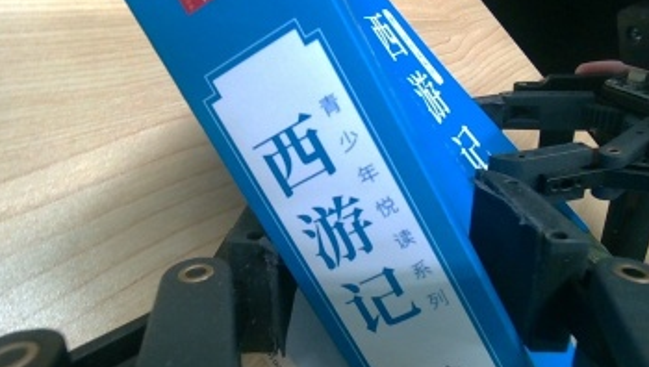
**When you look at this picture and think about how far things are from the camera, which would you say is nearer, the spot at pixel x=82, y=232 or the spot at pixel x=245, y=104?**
The spot at pixel x=245, y=104.

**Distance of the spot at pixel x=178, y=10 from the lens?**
6.4 centimetres.

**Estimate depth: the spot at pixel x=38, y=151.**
13.2 centimetres.

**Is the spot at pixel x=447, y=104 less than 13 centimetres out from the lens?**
No.

